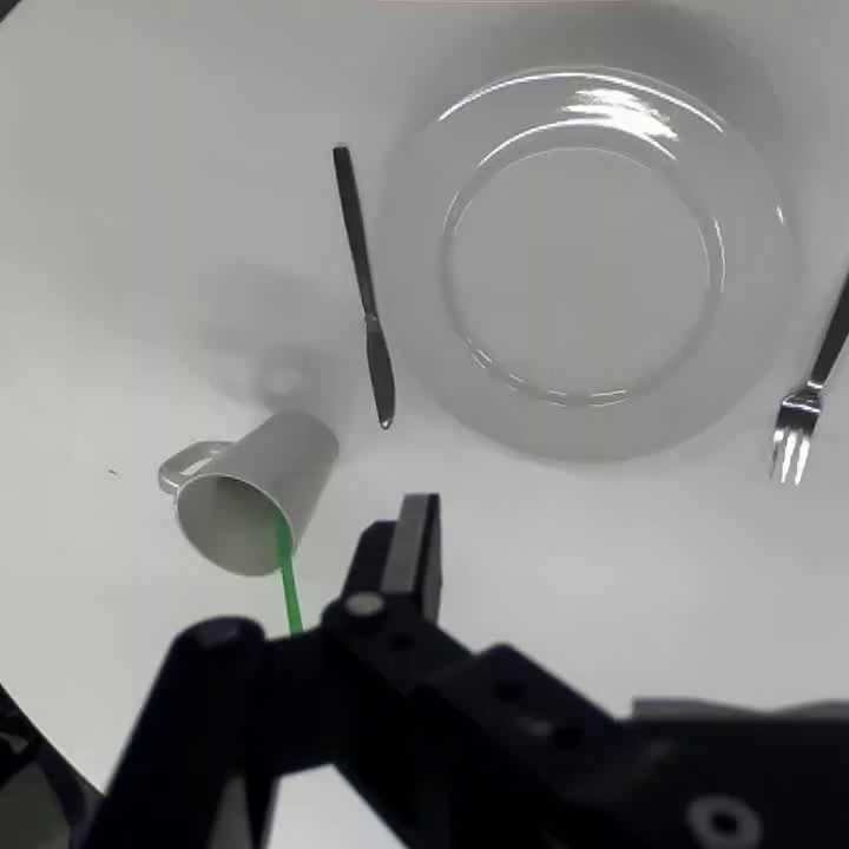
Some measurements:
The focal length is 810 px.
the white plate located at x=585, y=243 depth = 0.498 m
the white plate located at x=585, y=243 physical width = 0.251 m
